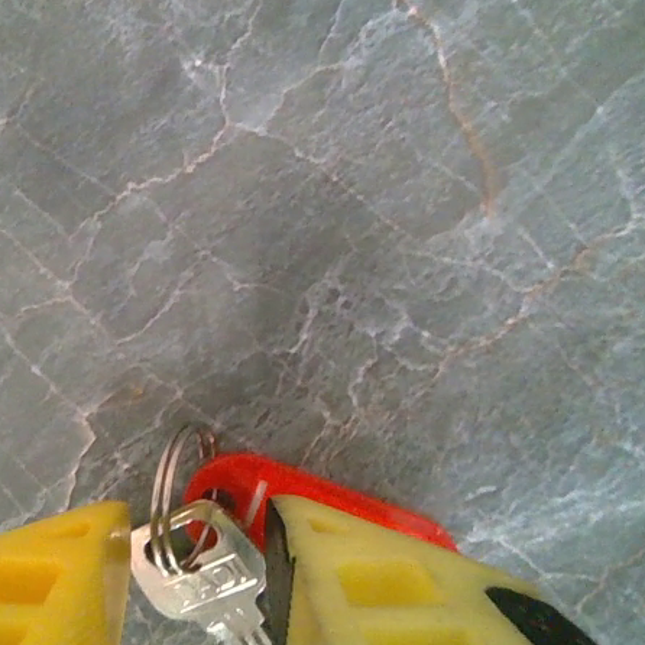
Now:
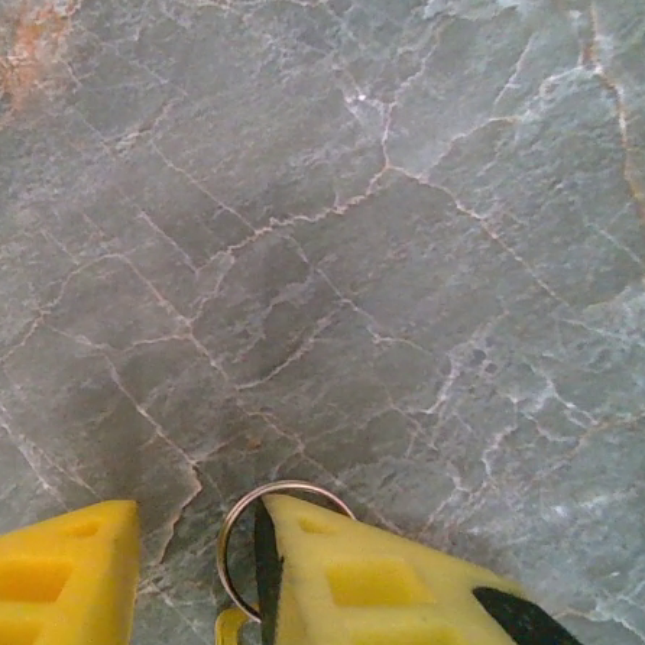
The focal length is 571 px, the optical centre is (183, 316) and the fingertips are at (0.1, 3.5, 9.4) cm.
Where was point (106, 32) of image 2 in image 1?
out of view
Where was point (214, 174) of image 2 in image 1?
[75, 148]
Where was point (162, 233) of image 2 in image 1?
[36, 207]
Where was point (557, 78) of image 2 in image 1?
[375, 23]
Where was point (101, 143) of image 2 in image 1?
out of view
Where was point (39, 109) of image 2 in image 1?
out of view
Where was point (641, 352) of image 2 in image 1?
[487, 276]
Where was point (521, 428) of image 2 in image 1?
[382, 360]
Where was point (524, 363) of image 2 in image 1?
[377, 297]
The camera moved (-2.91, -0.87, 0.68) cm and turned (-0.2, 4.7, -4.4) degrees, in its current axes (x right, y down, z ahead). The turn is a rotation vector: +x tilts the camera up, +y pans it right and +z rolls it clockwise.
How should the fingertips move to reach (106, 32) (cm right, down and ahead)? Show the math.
Same point in image 1: out of view, so can't triangulate
Depth ≈ 8.9 cm
Right of the camera = (x − centre x) × depth ÷ focal length = (106 − 183) × 8.9 ÷ 571 = -1.2 cm
Down from the camera = (y − centre y) × depth ÷ focal length = (32 − 316) × 8.9 ÷ 571 = -4.4 cm
From the fingertips = (right, down, depth) − fingertips = (-1.2, -4.4, 8.9) − (0.1, 3.5, 9.4) = (-1.3, -7.9, -0.5) cm
Between the fingers? no
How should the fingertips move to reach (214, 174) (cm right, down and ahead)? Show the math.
Same point in image 1: (75, 148)
Lens distortion: small
Without the rotation = (75, 148) rotated by (0.2, -4.7, 4.4) degrees = (39, 133)
Disparity in x = 39 − 214 = -175 px
Pixels from centre = 39 − 183 = -144 px
Depth = (focal length × move right − pixels from centre × move ahead) ÷ disparity = (571 × (-2.91) − (-144) × 0.68) ÷ (-175) = (-1661.61 − (-97.92)) ÷ (-175) = -1563.69 ÷ (-175) = 8.9 cm
Right of the camera = (x − centre x) × depth ÷ focal length = (214 − 183) × 8.9 ÷ 571 = 0.5 cm
Down from the camera = (y − centre y) × depth ÷ focal length = (174 − 316) × 8.9 ÷ 571 = -2.2 cm
From the fingertips = (right, down, depth) − fingertips = (0.5, -2.2, 8.9) − (0.1, 3.5, 9.4) = (0.4, -5.7, -0.5) cm
Between the fingers? no
